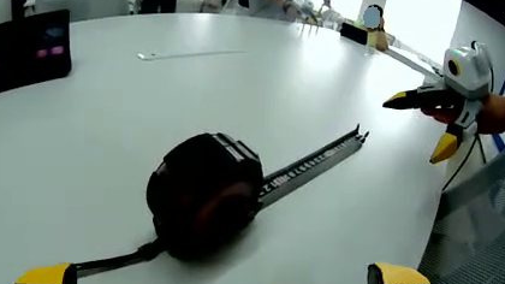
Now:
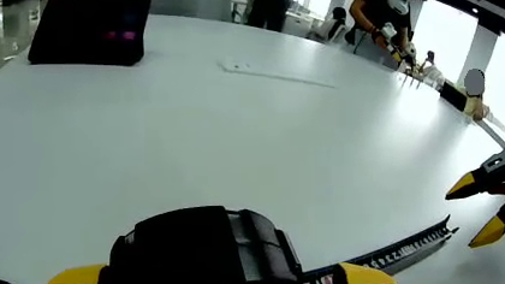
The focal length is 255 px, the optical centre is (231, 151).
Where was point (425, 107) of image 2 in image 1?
[328, 49]
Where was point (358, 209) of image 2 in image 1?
[285, 135]
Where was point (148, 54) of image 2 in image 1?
[75, 63]
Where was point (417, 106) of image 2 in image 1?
[321, 49]
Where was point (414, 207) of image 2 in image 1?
[329, 126]
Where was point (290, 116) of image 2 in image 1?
[210, 82]
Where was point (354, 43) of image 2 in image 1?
[248, 6]
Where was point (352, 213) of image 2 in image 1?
[281, 138]
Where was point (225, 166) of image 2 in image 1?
[178, 130]
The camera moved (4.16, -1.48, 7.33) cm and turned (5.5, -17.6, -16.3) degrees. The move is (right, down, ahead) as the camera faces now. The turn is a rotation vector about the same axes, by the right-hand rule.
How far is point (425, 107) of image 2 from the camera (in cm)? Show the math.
Match in image 1: (328, 49)
Lens distortion: too large to triangulate
Depth ~ 75.3 cm
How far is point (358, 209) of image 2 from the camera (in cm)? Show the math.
Match in image 1: (285, 135)
Lens distortion: too large to triangulate
Depth ~ 23.5 cm
